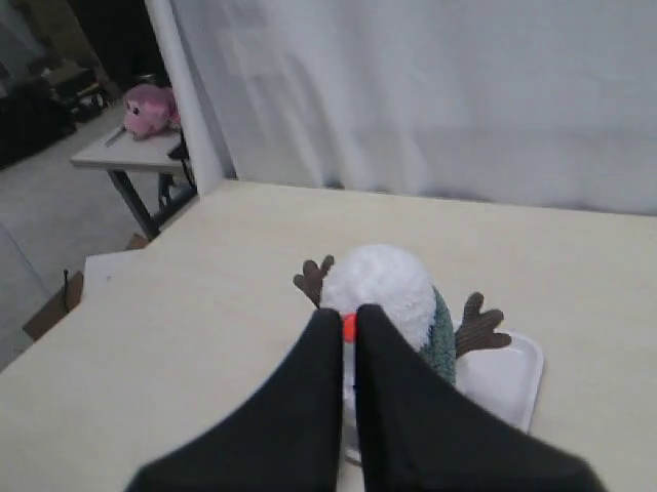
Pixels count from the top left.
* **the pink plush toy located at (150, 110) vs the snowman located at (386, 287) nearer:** The snowman
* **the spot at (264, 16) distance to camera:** 751 mm
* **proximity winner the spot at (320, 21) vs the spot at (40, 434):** The spot at (40, 434)
